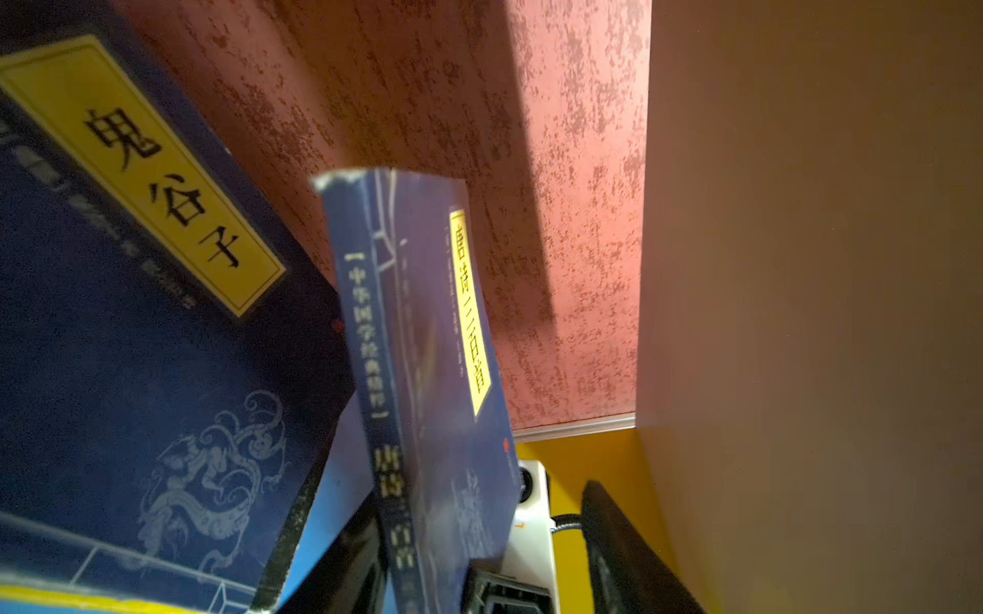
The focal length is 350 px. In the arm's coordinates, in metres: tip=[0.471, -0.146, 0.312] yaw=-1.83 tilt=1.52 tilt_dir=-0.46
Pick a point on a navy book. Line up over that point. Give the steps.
Navy book: pixel (462, 521)
Spot straight below the gripper: (484, 505)
Gap right in the picture ≈ 0.033 m (measured in the arm's xy plane; from this camera angle, the point appears left of the landing spot)
Gap up in the picture ≈ 0.011 m (measured in the arm's xy plane; from this camera angle, the point appears below the landing spot)
Picture right, in the arm's axes = (cos(yaw), sin(yaw)) = (cos(-1.83), sin(-1.83)) = (-0.256, -0.967)
Picture up, in the arm's axes = (-sin(yaw), cos(yaw)) = (0.967, -0.256)
Move = gap right × picture right + gap up × picture up = 0.033 × (-0.256, -0.967) + 0.011 × (0.967, -0.256) = (0.002, -0.035) m
Goal = tip + move = (0.471, -0.146) + (0.002, -0.035) = (0.473, -0.181) m
Distance to move = √(0.002² + (-0.035)²) = 0.035 m
Lined up before moving (within 0.02 m)? 0.035 ≥ 0.02, so no
